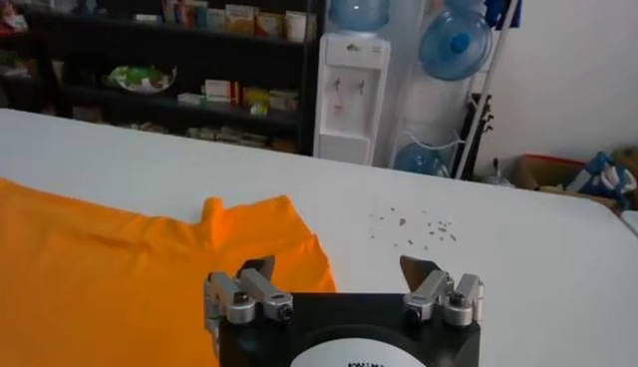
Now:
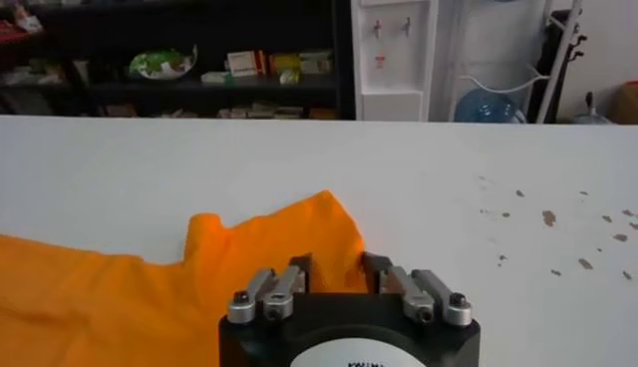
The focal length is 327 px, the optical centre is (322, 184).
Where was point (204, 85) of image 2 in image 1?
[179, 104]
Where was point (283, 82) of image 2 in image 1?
[253, 112]
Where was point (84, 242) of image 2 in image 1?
[132, 208]
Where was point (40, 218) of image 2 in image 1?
[95, 192]
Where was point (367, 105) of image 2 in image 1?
[323, 143]
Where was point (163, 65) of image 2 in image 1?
[144, 80]
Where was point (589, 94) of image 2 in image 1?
[495, 159]
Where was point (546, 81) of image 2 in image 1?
[463, 144]
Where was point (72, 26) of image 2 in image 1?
[53, 28]
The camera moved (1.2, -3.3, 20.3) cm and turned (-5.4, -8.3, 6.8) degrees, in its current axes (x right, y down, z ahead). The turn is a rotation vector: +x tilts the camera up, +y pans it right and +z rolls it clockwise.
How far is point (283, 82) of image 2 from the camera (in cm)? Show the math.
In image 1: (253, 112)
Lens distortion: small
With the camera's turn undone = (253, 112) rotated by (5.4, 8.3, -6.8) degrees = (290, 87)
Parallax in x = 290 − 283 = 7 px, too small to triangulate
Depth ≈ 148.9 cm
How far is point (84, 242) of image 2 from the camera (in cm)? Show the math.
In image 1: (132, 208)
Lens distortion: small
With the camera's turn undone = (132, 208) rotated by (5.4, 8.3, -6.8) degrees = (194, 195)
Parallax in x = 194 − 84 = 110 px
Pixels from centre = 194 − 322 = -128 px
Depth = (focal length × move right − pixels from centre × move ahead) ÷ parallax = (327 × 1.2 − (-128) × 20.3) ÷ 110 = (392.4 − (-2598.4)) ÷ 110 = 2990.8 ÷ 110 = 27.2 cm
